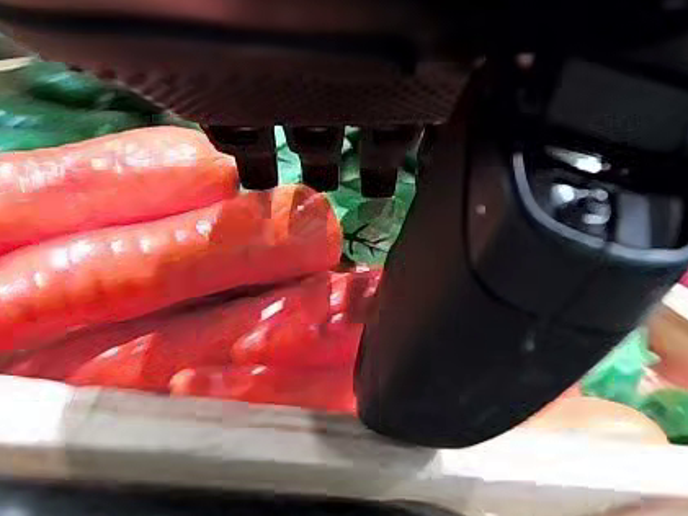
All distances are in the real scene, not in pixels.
The estimated distance from point column 417, row 374 to point column 40, row 444 is sixty-six millimetres.
From where the picture was taken, point column 412, row 260 is about seventy-one millimetres away.
Comparing how far point column 677, row 459 and point column 417, row 374 are from the camera, the nearer is point column 417, row 374.
From the camera's viewpoint, the farther of point column 425, row 315 and point column 31, row 289 is point column 31, row 289.
